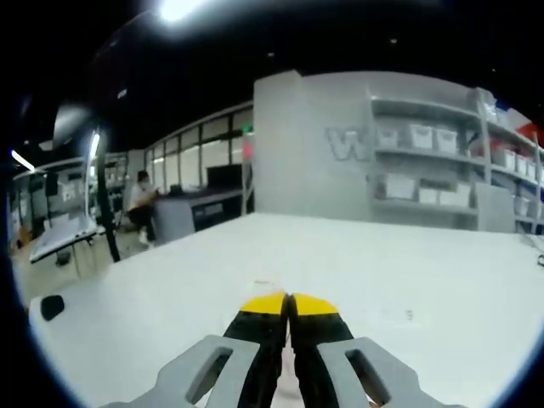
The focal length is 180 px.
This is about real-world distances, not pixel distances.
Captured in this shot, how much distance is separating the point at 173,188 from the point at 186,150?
2.397 meters

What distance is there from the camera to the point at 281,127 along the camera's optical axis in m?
2.365

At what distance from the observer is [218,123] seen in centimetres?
346.2

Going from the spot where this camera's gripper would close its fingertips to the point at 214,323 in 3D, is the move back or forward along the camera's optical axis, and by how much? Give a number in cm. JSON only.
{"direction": "forward", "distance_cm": 10.6}

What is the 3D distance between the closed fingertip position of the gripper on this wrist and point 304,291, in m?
0.228

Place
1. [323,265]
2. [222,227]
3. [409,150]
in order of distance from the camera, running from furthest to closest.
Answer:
[409,150] > [222,227] > [323,265]

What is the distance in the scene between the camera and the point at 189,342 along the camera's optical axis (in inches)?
7.16

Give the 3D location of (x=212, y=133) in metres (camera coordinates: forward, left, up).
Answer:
(3.573, 1.622, 1.767)

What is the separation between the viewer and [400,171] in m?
1.974

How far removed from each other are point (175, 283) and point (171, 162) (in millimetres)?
5160

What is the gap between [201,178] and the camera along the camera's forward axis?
389.4 centimetres

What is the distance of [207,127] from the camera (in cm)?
360.1

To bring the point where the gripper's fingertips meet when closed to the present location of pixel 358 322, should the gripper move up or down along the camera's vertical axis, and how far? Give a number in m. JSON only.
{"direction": "down", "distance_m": 0.122}

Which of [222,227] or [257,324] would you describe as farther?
[222,227]

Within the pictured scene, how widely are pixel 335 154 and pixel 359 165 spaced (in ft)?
1.211

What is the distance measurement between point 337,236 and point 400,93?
2.518 m

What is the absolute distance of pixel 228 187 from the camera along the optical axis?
2.708 m

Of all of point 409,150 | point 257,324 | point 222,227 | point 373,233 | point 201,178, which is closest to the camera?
point 257,324

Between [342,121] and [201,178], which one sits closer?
[342,121]

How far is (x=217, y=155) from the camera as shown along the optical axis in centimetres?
361.8

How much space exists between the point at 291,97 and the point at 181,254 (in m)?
2.525

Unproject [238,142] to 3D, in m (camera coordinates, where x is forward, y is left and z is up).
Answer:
(3.352, 0.910, 1.380)

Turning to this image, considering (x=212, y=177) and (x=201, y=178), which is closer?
(x=212, y=177)

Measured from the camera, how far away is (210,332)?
0.211m

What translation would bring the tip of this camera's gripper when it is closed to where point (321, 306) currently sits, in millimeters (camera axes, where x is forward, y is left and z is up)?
(-40, -10, 3)

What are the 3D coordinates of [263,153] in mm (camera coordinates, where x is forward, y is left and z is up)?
(2515, 301, 839)

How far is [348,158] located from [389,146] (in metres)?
0.685
